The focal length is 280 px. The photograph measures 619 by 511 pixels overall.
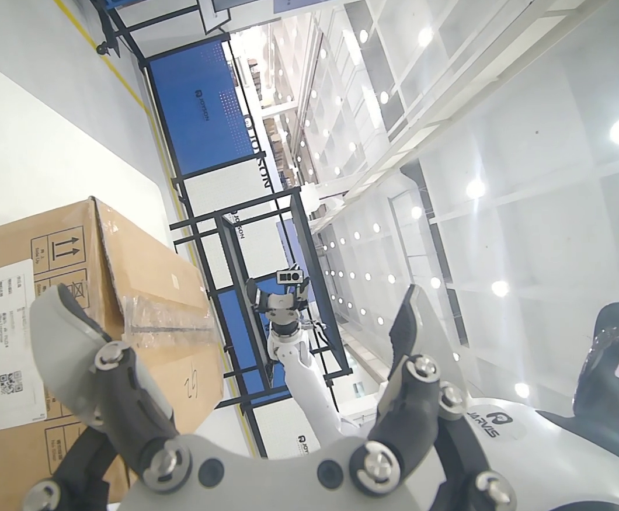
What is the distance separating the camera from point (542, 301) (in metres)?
4.214

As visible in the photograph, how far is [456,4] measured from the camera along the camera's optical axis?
3.964 meters

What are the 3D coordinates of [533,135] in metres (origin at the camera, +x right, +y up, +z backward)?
(3.008, 1.608, -4.065)

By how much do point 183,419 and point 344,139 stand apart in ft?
19.012

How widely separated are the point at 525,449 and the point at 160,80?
411.9cm

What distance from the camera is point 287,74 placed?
5.078 metres

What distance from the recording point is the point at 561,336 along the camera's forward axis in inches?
160.07

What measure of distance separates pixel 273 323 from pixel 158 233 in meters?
0.444

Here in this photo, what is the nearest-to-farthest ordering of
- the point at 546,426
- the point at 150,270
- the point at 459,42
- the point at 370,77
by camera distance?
1. the point at 150,270
2. the point at 546,426
3. the point at 459,42
4. the point at 370,77

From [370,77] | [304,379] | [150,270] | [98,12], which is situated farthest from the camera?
[370,77]

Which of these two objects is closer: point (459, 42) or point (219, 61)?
point (219, 61)

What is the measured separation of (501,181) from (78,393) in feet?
17.398

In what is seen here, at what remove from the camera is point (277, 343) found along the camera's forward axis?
0.635m

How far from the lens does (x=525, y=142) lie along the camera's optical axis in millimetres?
4141

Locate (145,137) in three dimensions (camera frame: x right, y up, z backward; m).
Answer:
(-1.633, 1.194, -2.664)

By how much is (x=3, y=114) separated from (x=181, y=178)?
10.273 ft

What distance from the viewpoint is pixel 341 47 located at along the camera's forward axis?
4689 millimetres

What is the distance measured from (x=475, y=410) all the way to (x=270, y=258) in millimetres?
2959

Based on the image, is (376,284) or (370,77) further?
(376,284)

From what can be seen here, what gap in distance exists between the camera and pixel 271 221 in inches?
130.99

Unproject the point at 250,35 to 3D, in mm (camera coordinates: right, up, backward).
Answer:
(-868, 3270, -4164)

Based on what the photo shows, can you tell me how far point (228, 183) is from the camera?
3257 millimetres

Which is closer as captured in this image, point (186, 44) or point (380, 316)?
point (186, 44)
